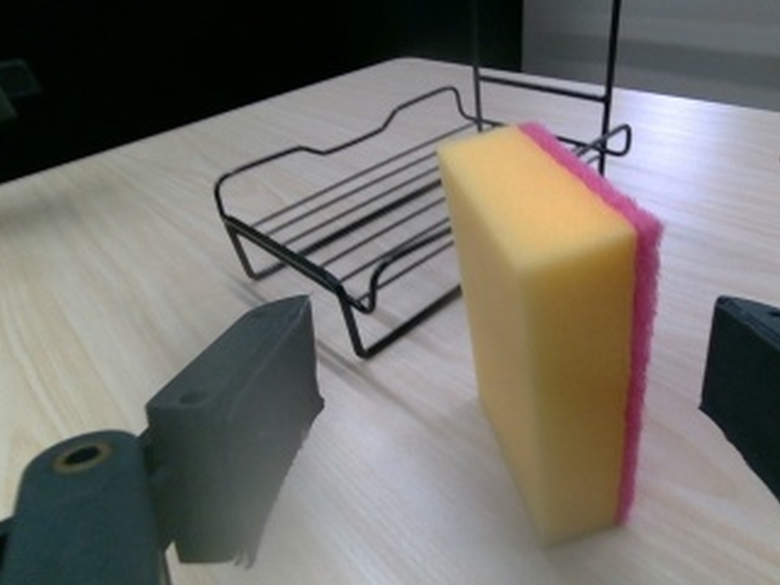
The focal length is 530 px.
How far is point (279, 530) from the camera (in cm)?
17.8
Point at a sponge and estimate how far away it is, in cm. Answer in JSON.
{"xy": [556, 237], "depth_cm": 10.4}
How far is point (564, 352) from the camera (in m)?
0.114
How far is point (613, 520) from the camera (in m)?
0.163
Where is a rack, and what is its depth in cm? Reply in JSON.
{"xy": [337, 218], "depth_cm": 35.4}
